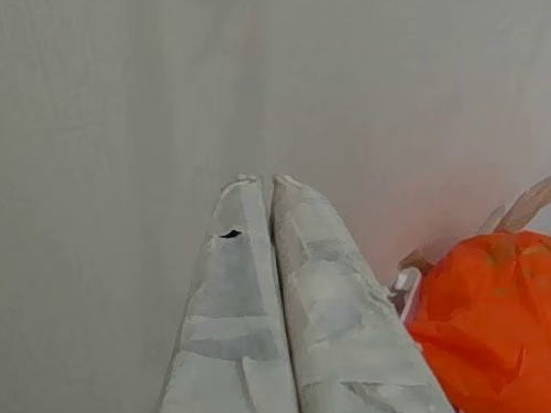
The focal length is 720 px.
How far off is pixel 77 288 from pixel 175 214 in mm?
73

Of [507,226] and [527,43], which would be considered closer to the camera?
[527,43]

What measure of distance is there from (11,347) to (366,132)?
278 mm

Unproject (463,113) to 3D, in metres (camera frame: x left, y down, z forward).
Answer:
(-0.148, -0.074, 0.601)

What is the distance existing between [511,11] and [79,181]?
14.10 inches

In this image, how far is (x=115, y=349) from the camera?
47.1cm

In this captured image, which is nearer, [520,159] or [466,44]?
[466,44]

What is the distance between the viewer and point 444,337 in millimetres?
578

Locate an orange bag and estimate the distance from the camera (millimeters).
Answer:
(530,338), 565 millimeters

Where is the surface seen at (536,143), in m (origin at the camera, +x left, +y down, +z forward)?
(-0.252, -0.061, 0.741)

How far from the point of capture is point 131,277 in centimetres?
43.8

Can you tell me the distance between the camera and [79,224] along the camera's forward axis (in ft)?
1.249

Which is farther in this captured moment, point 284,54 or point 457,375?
point 457,375

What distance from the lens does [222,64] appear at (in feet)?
1.265

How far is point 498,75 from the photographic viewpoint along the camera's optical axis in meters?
0.603

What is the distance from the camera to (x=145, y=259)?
1.431ft

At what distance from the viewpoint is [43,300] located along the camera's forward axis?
397 mm

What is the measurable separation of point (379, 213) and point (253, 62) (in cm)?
24.2
